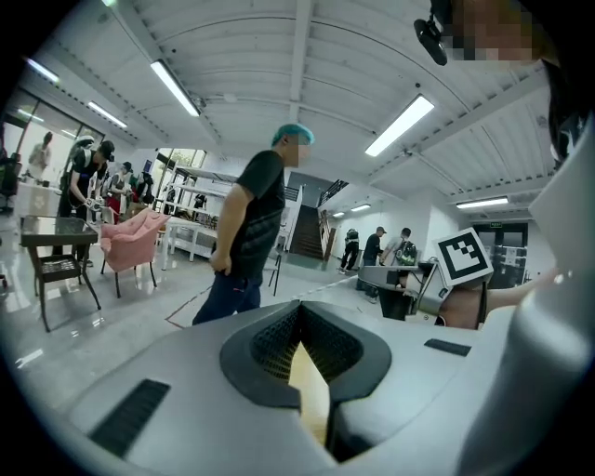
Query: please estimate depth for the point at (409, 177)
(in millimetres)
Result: 2698 millimetres
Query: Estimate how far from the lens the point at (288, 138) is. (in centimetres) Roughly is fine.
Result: 68 centimetres
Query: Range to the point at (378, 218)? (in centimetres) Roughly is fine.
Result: 454 centimetres
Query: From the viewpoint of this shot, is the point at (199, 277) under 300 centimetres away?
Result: yes
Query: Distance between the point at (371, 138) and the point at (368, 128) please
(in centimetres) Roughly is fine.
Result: 33 centimetres
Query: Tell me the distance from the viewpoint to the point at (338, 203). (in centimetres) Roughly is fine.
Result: 528 centimetres
